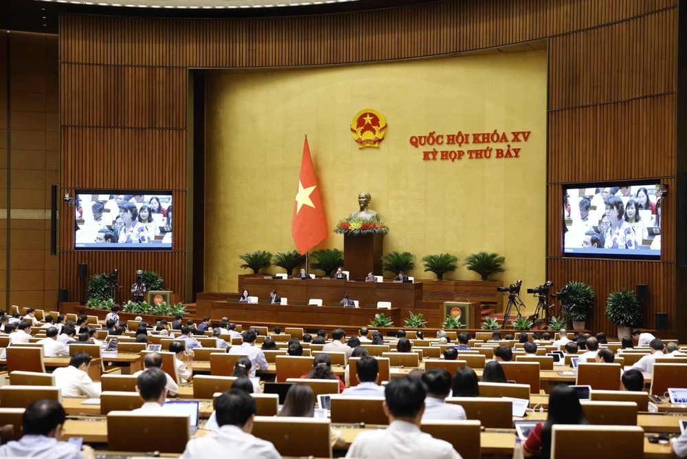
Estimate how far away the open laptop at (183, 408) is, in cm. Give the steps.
Edges: (163, 406), (199, 406)
Actual size ~ 23.0 cm
Size in pixels = 199 - 163 = 36 px
Focal length ~ 700 px
Depth = focal length * actual size / size in pixels = 700 * 23.0 / 36 = 447.2 cm
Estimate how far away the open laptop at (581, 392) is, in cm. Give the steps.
Edges: (569, 386), (590, 386)
Actual size ~ 15.7 cm
Size in pixels = 590 - 569 = 21 px
Depth = focal length * actual size / size in pixels = 700 * 15.7 / 21 = 523.3 cm
